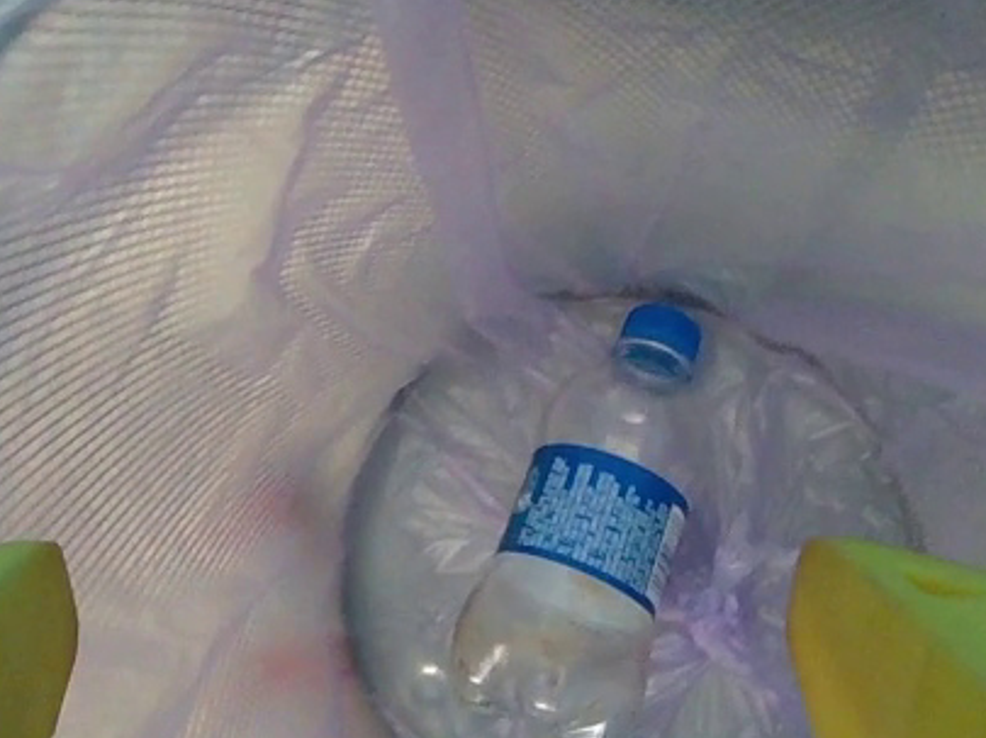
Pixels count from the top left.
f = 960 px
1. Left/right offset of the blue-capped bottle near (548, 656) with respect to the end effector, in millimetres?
right: 46
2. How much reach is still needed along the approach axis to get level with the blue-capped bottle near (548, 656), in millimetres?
171
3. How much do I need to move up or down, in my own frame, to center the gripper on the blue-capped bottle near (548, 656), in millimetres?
down: 215
